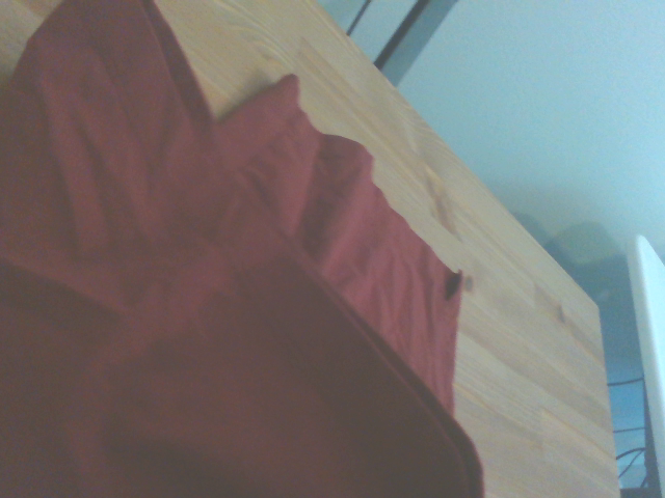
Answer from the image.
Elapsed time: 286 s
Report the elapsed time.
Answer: 286 s
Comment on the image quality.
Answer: The image is soft, grainy and hazy, with dim lighting.
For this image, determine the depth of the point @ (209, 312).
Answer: 27.7 centimeters
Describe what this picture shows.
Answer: A crumpled dark red piece of fabric lies on a light wooden tabletop, with a pale wall and part of a white object in the background.
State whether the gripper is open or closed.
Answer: No gripper can be seen in the photo, so that can't be told.
